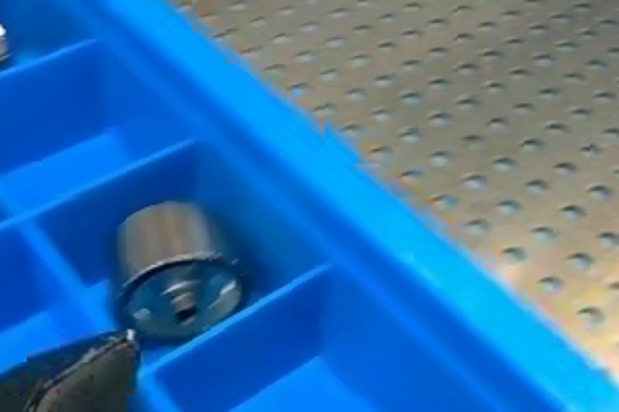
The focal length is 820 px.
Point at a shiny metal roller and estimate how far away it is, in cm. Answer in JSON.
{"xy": [185, 282], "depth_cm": 19.8}
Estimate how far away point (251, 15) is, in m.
0.331
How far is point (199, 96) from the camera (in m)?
0.209
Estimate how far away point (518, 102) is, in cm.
30.2
